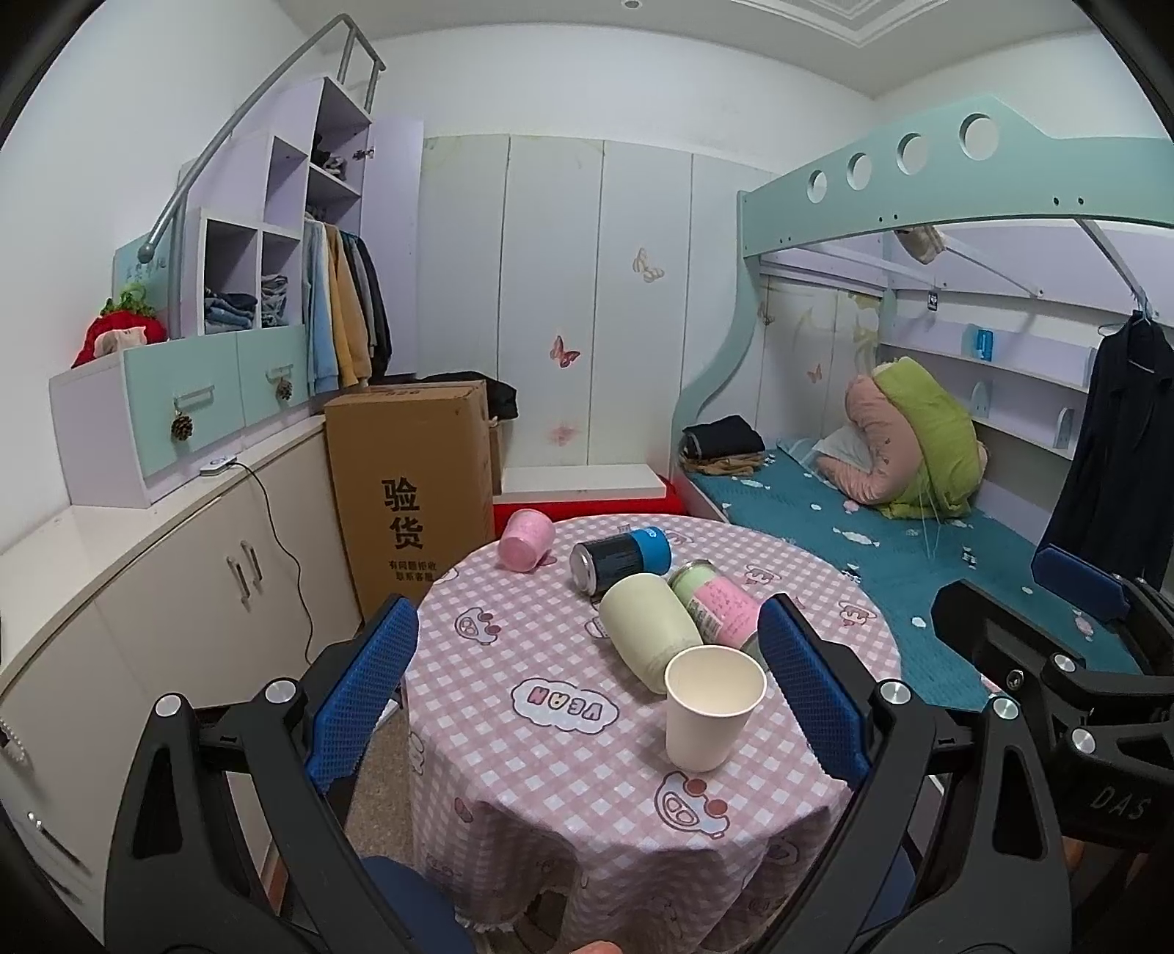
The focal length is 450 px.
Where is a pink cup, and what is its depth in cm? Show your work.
Pixel: (527, 538)
Edges: (511, 569), (540, 512)
Size in the image = √((540 − 511)² + (569 − 512)²) = 64 px
Real size ≈ 8.7 cm
Distance from the camera = focal length × real size ÷ size in the image = 450 × 8.7 ÷ 64 = 61.2 cm
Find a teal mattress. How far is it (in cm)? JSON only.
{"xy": [902, 561], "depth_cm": 109.5}
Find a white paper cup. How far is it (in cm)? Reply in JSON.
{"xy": [715, 684], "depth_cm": 30.8}
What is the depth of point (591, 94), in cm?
148.2
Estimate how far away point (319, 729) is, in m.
0.061
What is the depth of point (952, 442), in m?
1.270
